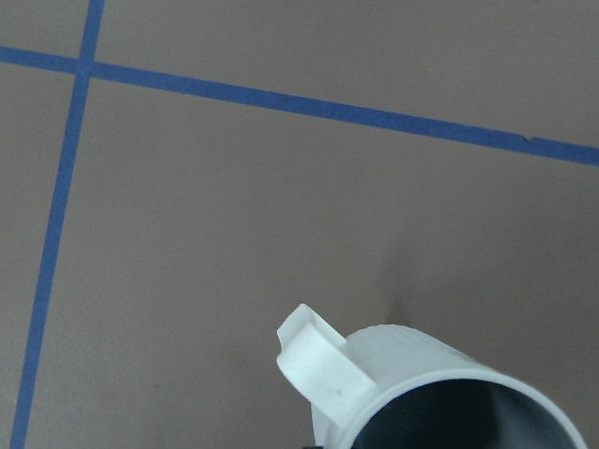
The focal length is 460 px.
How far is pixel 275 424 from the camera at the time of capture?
0.895ft

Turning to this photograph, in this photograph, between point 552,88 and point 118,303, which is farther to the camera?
point 118,303

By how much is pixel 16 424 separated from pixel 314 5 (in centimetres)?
32.3

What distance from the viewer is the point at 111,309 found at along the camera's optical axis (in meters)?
0.284

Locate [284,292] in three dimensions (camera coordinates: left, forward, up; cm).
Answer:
(0.9, 27.2, -4.1)

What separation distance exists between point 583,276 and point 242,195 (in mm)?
199

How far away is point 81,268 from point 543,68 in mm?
298

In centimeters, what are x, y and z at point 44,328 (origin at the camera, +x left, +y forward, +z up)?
(16.3, 28.9, -6.7)

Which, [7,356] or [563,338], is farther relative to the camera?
[7,356]

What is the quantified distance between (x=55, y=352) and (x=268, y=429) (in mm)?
144

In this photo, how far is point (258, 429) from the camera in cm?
27.4

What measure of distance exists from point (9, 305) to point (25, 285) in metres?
0.017

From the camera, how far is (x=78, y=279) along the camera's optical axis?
0.286 meters

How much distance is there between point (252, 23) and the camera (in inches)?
10.78

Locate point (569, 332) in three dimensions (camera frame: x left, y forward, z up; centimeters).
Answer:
(-15.0, 25.4, -6.1)

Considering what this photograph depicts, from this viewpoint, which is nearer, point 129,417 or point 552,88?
point 552,88

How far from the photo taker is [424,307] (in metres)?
0.263

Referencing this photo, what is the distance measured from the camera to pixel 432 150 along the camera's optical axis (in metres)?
0.262

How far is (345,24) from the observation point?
0.267 meters

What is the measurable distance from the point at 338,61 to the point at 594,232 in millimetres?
173

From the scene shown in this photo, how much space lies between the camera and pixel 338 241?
0.268 metres
